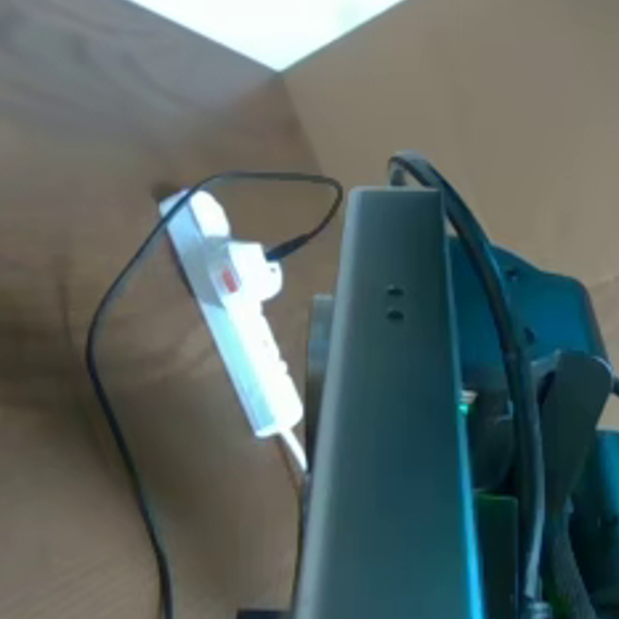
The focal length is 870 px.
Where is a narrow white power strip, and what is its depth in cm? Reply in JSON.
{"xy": [229, 272], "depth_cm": 66.9}
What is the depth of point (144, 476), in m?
0.54
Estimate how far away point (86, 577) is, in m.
0.46
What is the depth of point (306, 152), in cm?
109.9
